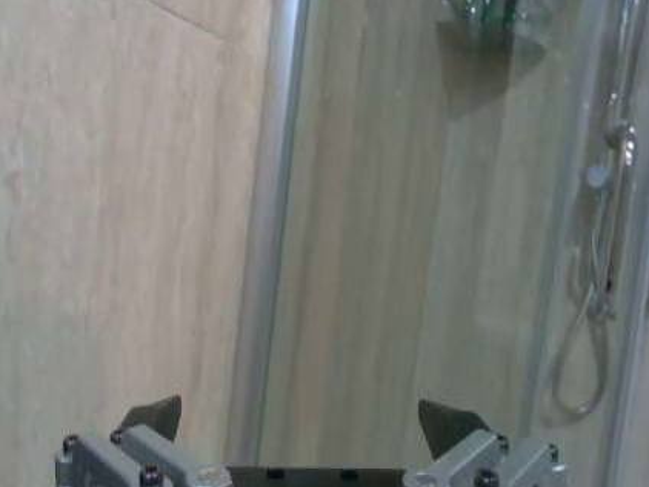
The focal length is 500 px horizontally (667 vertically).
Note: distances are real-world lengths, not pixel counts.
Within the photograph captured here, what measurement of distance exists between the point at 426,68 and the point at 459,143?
0.084 m

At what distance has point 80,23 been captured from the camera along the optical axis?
46.0 cm

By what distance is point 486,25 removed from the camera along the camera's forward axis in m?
0.613

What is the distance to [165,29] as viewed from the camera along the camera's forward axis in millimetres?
545

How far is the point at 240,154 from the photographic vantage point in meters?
0.675

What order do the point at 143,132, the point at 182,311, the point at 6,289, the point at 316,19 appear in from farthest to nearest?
the point at 316,19
the point at 182,311
the point at 143,132
the point at 6,289

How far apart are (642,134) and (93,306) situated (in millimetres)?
591

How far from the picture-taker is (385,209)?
66.3cm

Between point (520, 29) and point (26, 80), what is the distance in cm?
52.5

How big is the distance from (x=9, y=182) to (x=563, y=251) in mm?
558

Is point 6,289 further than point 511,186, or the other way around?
point 511,186

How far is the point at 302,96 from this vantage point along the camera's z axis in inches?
27.77

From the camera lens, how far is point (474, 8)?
620mm

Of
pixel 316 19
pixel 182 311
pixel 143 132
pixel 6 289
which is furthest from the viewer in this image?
pixel 316 19

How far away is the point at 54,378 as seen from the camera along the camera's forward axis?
18.95 inches

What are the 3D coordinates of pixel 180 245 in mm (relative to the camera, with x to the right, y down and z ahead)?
(-177, 2, 600)

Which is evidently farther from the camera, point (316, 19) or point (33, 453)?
point (316, 19)

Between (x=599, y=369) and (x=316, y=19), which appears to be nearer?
(x=599, y=369)

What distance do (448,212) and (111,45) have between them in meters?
0.412

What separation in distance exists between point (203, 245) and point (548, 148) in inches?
16.29

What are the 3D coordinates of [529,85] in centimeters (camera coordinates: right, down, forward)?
(23.1, -13.5, 59.0)

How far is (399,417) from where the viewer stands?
0.647 meters

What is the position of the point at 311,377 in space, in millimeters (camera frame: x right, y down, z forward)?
(-20, 141, 698)
